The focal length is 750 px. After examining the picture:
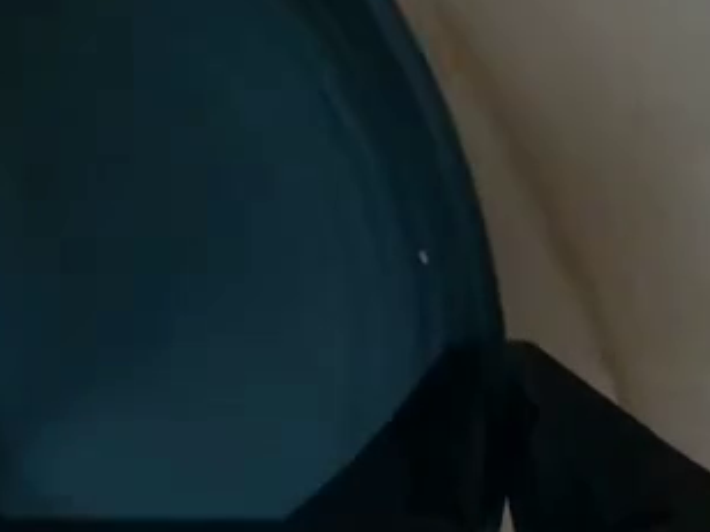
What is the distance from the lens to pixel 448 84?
15.0 cm

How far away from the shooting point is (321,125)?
0.446 ft

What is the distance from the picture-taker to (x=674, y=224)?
140mm

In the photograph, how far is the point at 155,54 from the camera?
0.144 meters

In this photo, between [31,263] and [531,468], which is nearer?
[531,468]

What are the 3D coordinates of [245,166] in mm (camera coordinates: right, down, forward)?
(-20, -19, 144)

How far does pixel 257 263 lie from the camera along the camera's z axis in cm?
14.6

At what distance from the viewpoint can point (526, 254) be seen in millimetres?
149

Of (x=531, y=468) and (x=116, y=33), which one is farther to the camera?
(x=116, y=33)

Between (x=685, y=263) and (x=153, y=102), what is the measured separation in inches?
4.23

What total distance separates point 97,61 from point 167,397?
6.8 centimetres

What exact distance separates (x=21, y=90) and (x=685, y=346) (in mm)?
142

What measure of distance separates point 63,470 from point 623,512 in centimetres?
14.1

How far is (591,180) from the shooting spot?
0.144m

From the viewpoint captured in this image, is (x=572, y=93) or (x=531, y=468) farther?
(x=572, y=93)

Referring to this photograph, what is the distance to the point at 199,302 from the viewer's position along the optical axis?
152 mm

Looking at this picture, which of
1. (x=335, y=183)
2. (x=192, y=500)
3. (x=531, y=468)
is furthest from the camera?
(x=192, y=500)

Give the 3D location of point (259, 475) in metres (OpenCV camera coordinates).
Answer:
(-0.018, 0.042, 0.152)

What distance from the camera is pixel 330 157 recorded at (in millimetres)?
137

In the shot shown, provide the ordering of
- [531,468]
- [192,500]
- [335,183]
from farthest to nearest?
1. [192,500]
2. [335,183]
3. [531,468]

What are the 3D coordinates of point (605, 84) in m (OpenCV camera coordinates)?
(0.049, -0.035, 0.140)
